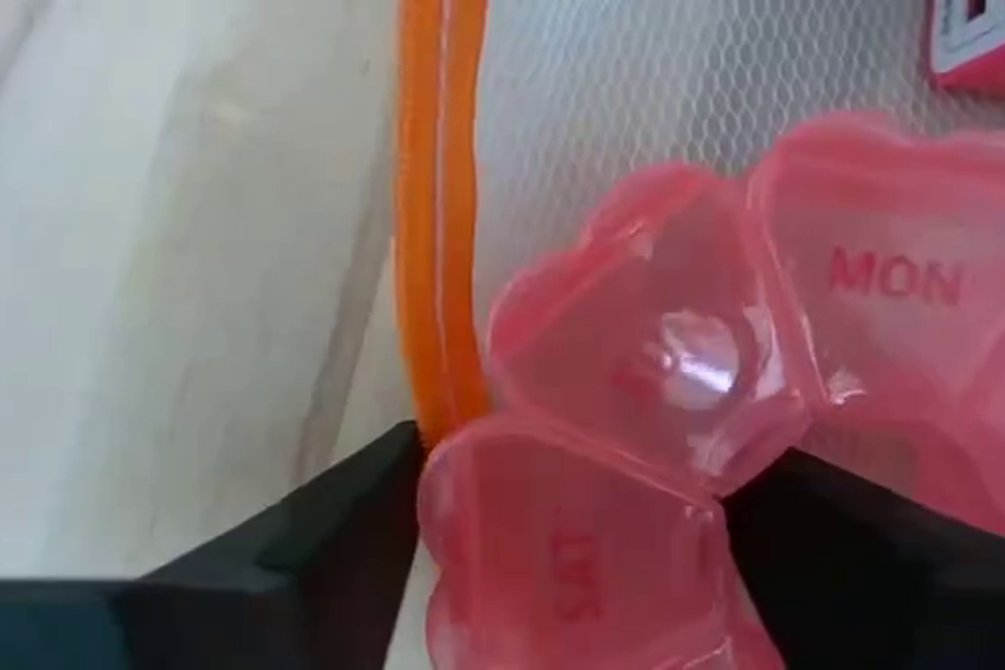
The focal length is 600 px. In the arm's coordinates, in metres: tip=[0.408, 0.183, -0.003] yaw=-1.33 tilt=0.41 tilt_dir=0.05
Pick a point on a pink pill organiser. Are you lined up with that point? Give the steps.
Pink pill organiser: at (672, 391)
Spot straight below the gripper: (568, 441)
Offset right in the image ≈ 0.010 m
Offset up in the image ≈ 0.010 m
Image right, in the arm's axes = (cos(yaw), sin(yaw)) = (cos(-1.33), sin(-1.33)) = (0.238, -0.971)
Image up, in the arm's axes = (-sin(yaw), cos(yaw)) = (0.971, 0.238)
Move = offset right × image right + offset up × image up = 0.010 × (0.238, -0.971) + 0.010 × (0.971, 0.238) = (0.012, -0.007) m
Goal = tip + move = (0.408, 0.183) + (0.012, -0.007) = (0.420, 0.176) m
Distance to move = √(0.012² + (-0.007)²) = 0.014 m
Lined up (within 0.02 m)? 0.014 < 0.02, so yes
